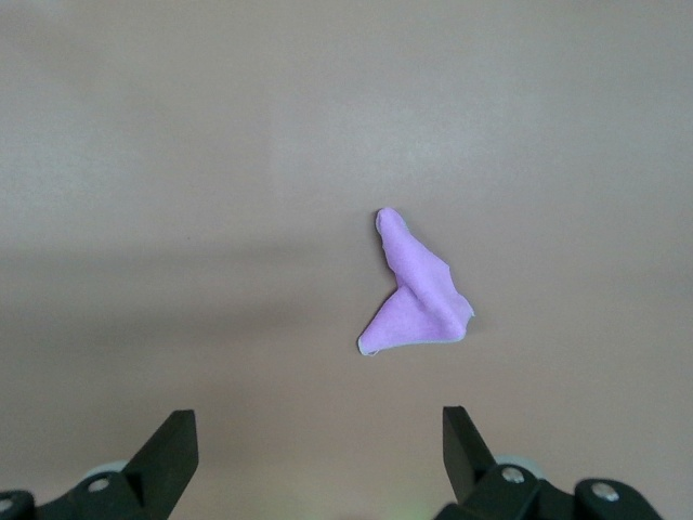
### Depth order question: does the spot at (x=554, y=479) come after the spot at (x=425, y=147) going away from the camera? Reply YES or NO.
YES.

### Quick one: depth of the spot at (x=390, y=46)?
22.8 inches.

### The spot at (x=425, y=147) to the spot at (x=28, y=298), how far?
24.8 inches.

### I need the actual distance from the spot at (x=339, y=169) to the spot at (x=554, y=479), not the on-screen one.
24.4 inches.

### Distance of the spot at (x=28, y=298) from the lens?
24.5 inches.

